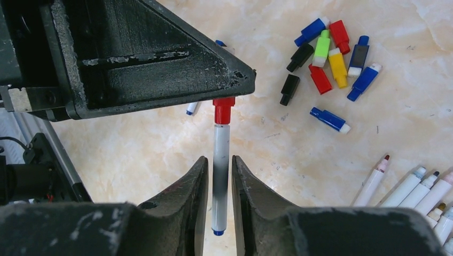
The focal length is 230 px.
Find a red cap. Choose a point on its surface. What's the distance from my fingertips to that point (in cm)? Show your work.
Where the fingertips would meet: pixel (220, 161), depth: about 14.9 cm
Red cap: pixel (320, 78), depth: about 23.9 cm
Ahead = object depth - fingertip depth = 23.9 - 14.9 = 9.0 cm
Right of the fingertips: about 10.1 cm
Down from the fingertips: about -7.3 cm
Straight-line distance = sqrt(ahead^2 + right^2 + down^2) = sqrt(9.0^2 + 10.1^2 + (-7.3)^2) = 15.4 cm
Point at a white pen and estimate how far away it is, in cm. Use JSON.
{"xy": [373, 181], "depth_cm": 21.5}
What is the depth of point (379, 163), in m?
0.219
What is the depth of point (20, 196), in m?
0.374
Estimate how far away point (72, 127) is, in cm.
42.8
